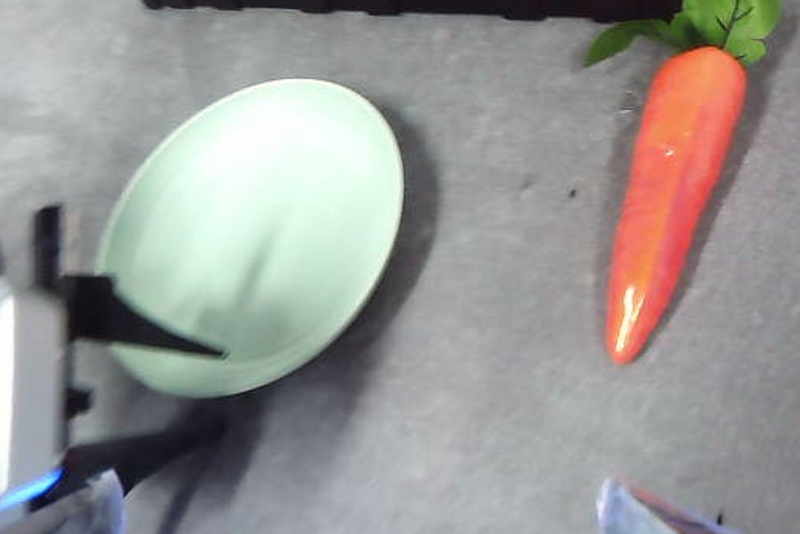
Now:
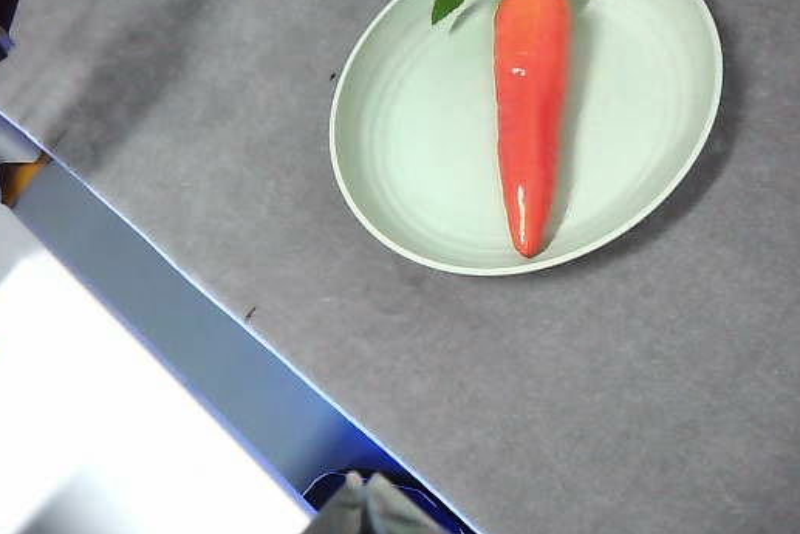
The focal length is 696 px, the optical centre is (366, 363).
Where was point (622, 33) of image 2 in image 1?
[332, 156]
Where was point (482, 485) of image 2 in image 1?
out of view
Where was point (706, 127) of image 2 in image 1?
[397, 217]
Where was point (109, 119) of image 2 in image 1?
out of view
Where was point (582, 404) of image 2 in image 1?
[357, 493]
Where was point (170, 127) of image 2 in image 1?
out of view
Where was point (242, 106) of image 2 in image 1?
hidden
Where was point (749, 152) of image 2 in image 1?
[451, 228]
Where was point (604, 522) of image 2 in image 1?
out of view
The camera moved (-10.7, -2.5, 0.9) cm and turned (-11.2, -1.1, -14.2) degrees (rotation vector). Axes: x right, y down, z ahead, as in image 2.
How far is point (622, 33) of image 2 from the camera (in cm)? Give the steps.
Same point in image 1: (332, 156)
Lens distortion: small
With the camera's turn undone = (332, 156) rotated by (11.2, 1.1, 14.2) degrees = (417, -3)
Shift in x = 417 - 622 = -205 px
Pixels from centre = 417 - 366 = 51 px
Depth = (focal length · move right - pixels from centre · move ahead) / shift = (696 · (-10.7) - 51 · 0.9) / (-205) = (-7447.2 - 45.9) / (-205) = -7493.1 / (-205) = 36.6 cm
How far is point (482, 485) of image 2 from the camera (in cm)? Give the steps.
Same point in image 1: out of view, so can't triangulate
Estimated depth ≈ 33.8 cm
